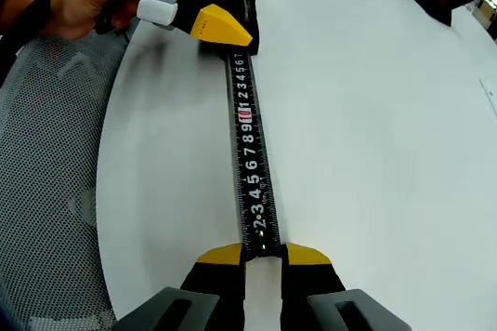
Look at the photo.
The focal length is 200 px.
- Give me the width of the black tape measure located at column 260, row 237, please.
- about 21 mm
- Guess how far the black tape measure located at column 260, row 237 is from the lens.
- about 106 mm
